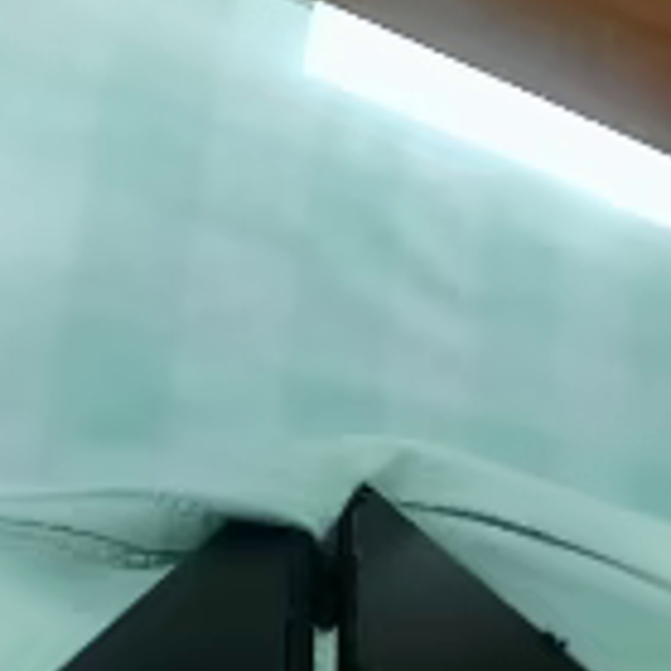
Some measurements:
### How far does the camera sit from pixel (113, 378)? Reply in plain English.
In camera coordinates, pixel (113, 378) has a depth of 35.9 cm.

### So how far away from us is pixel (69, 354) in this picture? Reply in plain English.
The distance from the camera to pixel (69, 354) is 35.3 cm.

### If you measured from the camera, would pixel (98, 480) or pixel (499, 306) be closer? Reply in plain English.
Depth-wise, of pixel (98, 480) and pixel (499, 306), the nearer is pixel (98, 480).

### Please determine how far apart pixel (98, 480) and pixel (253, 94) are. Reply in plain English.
A straight line from pixel (98, 480) to pixel (253, 94) would be 14.4 cm long.

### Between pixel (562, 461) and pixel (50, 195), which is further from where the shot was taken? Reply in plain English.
Of pixel (50, 195) and pixel (562, 461), the more distant from the viewpoint is pixel (562, 461).

